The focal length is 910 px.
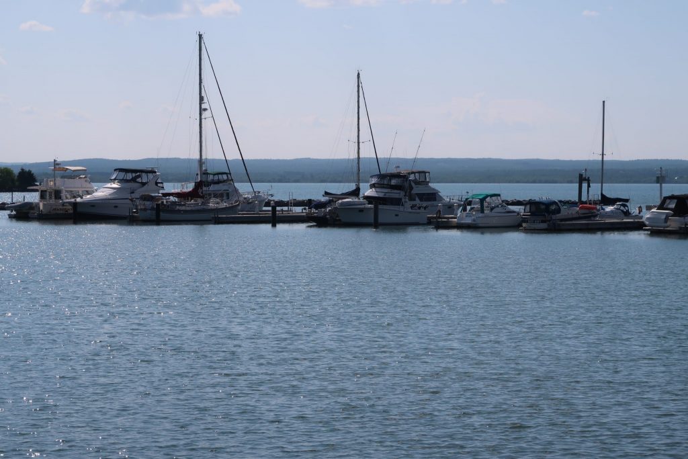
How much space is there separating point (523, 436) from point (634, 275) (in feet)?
106

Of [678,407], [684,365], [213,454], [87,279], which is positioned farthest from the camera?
[87,279]

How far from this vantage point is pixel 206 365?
2484 centimetres

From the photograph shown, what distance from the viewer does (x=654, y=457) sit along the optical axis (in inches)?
676

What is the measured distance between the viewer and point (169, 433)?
18.6 m

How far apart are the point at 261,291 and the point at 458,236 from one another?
3882 cm

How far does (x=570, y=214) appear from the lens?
7906cm

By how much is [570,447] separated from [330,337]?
1227 centimetres

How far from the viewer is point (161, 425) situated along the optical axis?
63.1ft

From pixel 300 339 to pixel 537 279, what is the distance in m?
21.3

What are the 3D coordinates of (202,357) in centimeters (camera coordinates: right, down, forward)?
(-401, 364, 2583)

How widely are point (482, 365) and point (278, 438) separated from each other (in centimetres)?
826

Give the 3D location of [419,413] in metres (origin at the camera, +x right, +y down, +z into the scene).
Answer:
(1.68, 4.09, 20.27)

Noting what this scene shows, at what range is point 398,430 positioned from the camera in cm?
1905

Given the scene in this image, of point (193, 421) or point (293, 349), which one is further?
point (293, 349)

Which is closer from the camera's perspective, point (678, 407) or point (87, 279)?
point (678, 407)

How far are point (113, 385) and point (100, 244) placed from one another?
163 feet

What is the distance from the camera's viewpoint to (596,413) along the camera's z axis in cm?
2011

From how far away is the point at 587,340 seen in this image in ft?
93.6

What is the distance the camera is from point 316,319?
1296 inches

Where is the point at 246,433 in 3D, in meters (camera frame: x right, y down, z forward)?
(-2.01, 4.18, 18.70)

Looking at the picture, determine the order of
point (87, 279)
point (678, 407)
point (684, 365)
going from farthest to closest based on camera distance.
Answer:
1. point (87, 279)
2. point (684, 365)
3. point (678, 407)

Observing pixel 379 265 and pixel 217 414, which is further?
pixel 379 265
